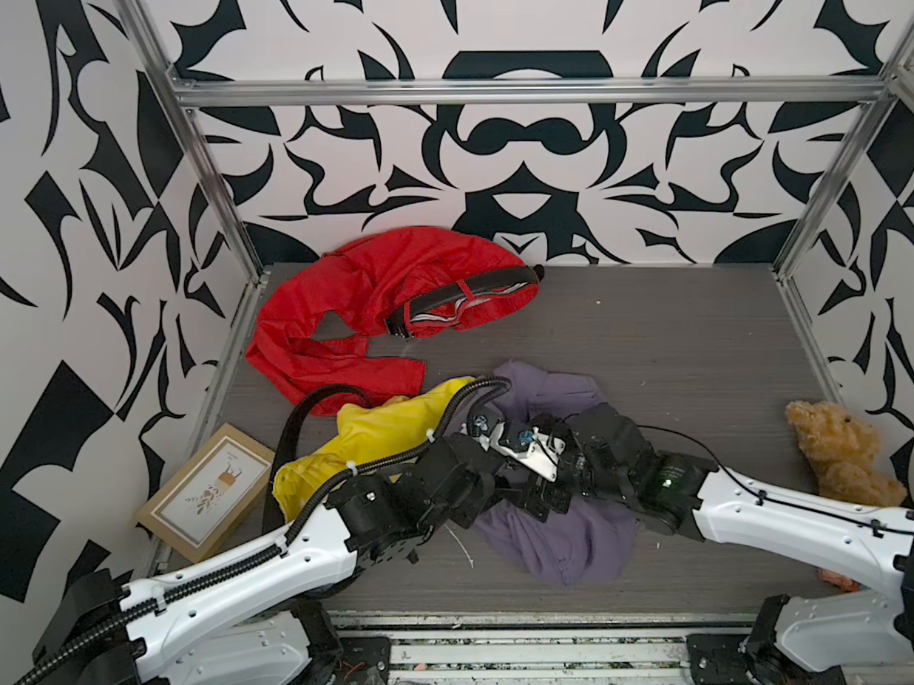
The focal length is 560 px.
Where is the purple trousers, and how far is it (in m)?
(590, 539), 0.791 m
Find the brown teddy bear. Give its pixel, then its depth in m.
(841, 448), 0.877 m
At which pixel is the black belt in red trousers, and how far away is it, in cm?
(398, 323), 103.1 cm
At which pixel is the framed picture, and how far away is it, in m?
(205, 496), 0.895 m
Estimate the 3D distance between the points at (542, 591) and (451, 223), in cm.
72.8
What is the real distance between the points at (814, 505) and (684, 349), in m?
0.623
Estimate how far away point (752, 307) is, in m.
1.185
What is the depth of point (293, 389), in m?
0.995
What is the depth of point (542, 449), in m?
0.648
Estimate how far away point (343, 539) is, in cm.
51.3
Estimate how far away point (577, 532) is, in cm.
79.2
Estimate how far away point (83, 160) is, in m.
0.763
